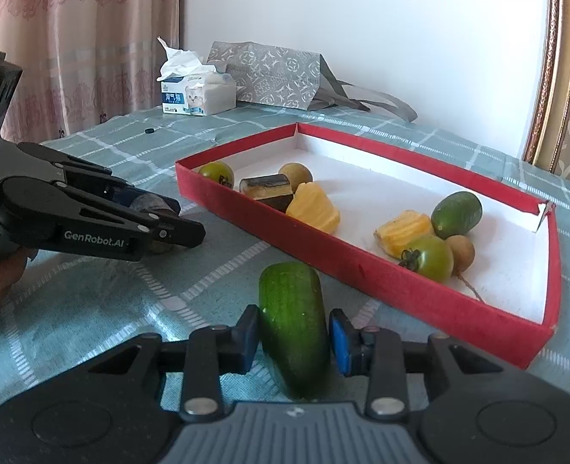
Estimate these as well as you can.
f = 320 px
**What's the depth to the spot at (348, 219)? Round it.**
About 26 cm from the camera.

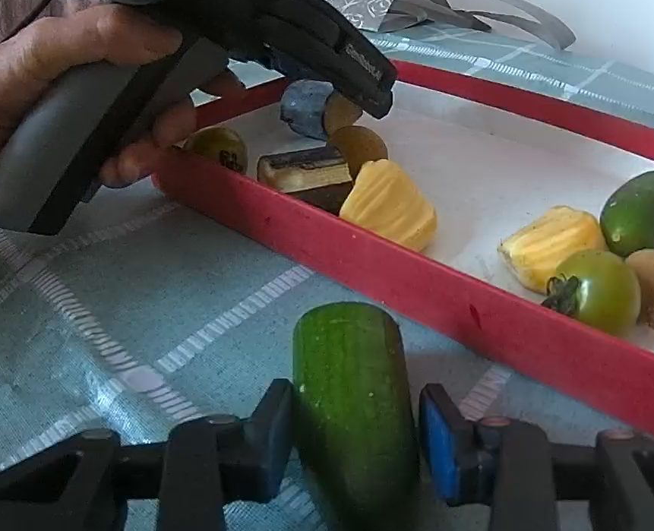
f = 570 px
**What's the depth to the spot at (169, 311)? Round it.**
About 21 cm from the camera.

